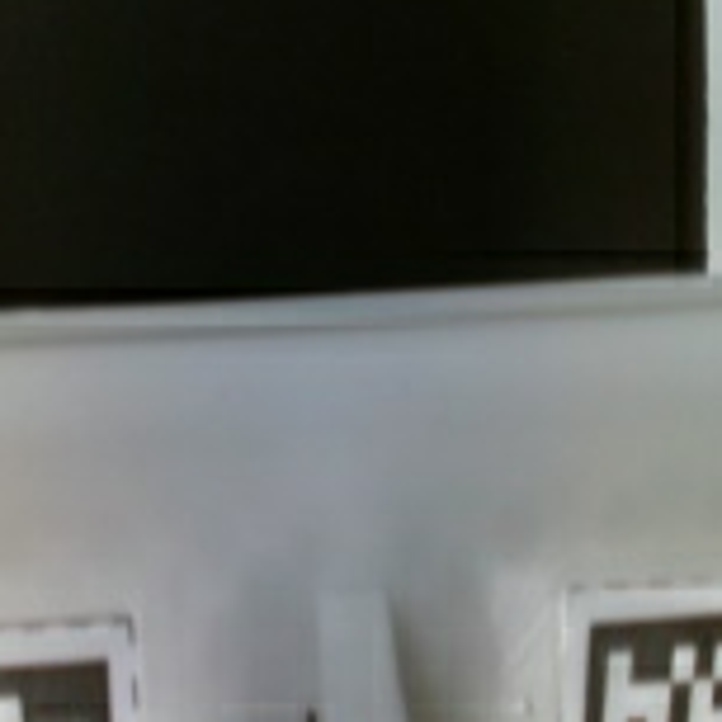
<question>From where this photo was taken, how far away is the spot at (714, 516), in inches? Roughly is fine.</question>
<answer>Close to 5 in.</answer>
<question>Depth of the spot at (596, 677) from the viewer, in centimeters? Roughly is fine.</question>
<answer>Its depth is about 12 cm.</answer>
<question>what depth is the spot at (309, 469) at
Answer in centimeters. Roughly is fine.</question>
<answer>Roughly 11 cm.</answer>
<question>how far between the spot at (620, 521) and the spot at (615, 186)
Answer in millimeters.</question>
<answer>It comes to 52 mm.</answer>
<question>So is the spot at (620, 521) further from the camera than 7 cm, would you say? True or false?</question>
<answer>true</answer>
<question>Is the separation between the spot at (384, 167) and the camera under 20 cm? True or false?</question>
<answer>true</answer>
